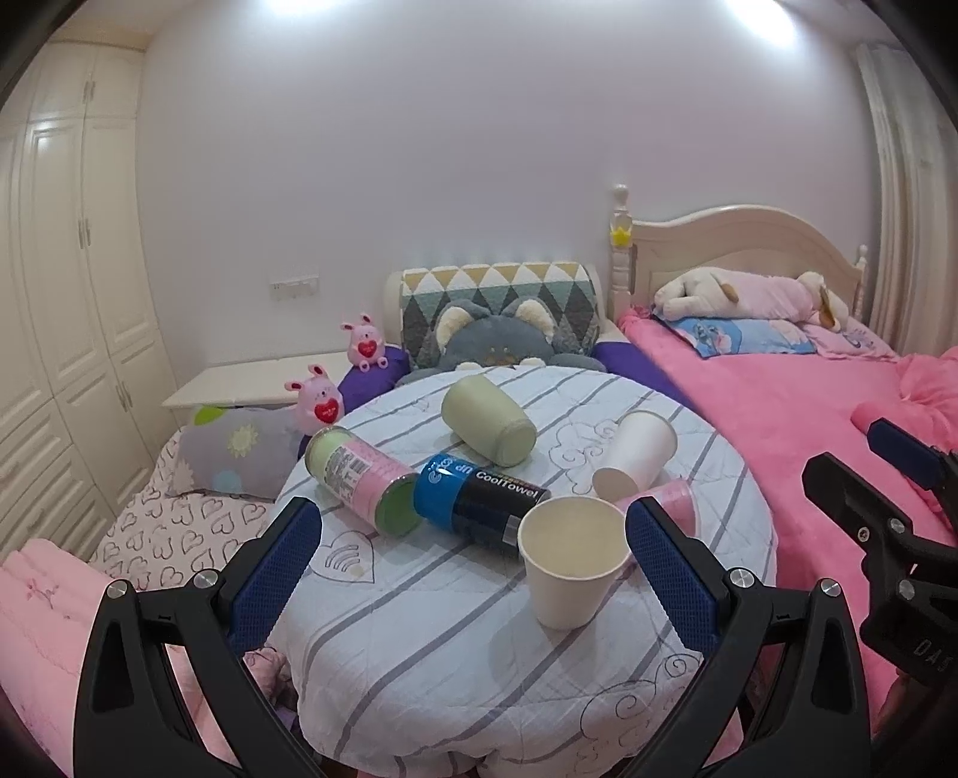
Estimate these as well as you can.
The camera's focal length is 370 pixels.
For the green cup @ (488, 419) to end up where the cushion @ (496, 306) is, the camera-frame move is 0.062 meters to the right, 0.308 meters up and 0.764 meters forward.
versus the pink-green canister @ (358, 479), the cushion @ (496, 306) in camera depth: farther
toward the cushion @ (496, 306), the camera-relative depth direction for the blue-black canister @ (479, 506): farther
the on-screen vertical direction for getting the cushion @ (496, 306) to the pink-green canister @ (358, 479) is down
